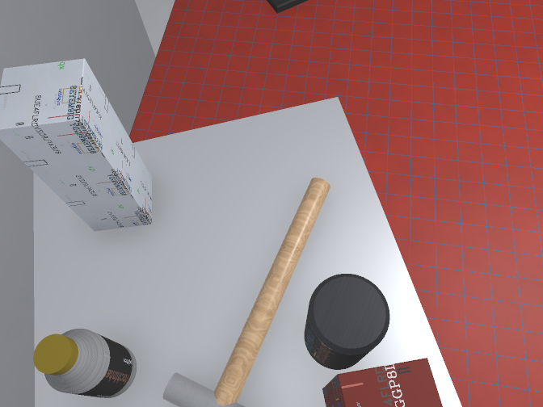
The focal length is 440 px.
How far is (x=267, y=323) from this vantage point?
0.46 m

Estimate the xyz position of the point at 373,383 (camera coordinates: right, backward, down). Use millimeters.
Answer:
(70, -306, 123)

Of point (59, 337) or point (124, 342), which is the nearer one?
point (59, 337)

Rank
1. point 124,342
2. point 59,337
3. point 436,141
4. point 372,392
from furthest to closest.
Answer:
1. point 436,141
2. point 124,342
3. point 59,337
4. point 372,392

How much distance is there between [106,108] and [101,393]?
26.7 cm

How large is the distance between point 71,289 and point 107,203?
4.51 inches

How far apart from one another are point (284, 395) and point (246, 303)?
0.335 ft

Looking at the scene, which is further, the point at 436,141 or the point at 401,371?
the point at 436,141

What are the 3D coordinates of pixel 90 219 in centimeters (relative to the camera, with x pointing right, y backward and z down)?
(-20.6, -50.4, 1.8)

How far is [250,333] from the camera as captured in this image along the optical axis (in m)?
0.45

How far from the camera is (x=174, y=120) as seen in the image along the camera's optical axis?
603 mm

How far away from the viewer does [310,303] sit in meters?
0.37

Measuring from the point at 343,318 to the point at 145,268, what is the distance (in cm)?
25.6

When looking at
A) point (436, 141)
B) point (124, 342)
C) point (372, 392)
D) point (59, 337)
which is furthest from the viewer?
point (436, 141)

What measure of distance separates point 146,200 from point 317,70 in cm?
30.2

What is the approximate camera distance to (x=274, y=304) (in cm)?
46.6

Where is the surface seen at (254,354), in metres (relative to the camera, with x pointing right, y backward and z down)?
(-0.017, -0.447, 0.152)

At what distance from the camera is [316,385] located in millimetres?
450

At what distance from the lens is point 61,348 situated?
34.8 cm

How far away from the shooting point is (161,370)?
0.46 meters

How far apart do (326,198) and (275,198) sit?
6.1 cm

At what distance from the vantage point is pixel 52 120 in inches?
13.74
